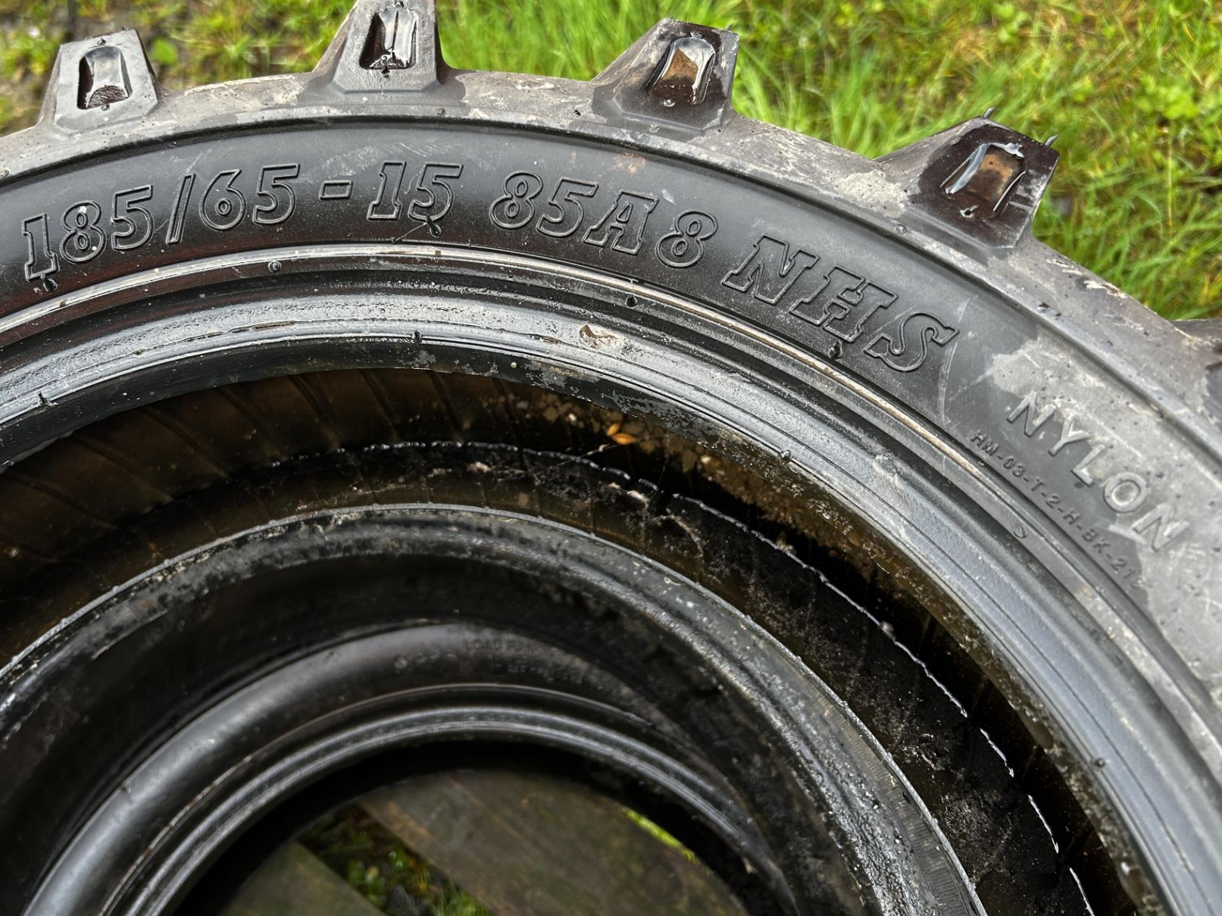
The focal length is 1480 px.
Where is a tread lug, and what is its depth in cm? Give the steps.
Pixel: (976, 179)
Endpoints: (880, 164), (1043, 189)
Apparent span = √((1043 − 880)² + (189 − 164)²) = 165 px
Actual span ≈ 4.0 cm
Depth = focal length × actual span ÷ apparent span = 1480 × 4.0 ÷ 165 = 35.9 cm
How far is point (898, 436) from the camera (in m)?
0.361
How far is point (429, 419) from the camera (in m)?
0.434
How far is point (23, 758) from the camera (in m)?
0.464
